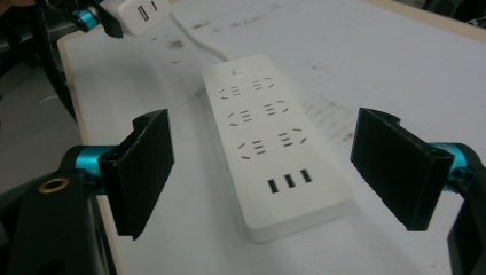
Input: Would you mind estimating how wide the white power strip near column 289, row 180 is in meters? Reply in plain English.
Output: Approximately 0.084 m.
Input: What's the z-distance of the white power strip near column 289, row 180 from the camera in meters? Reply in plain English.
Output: It's about 0.197 m away.
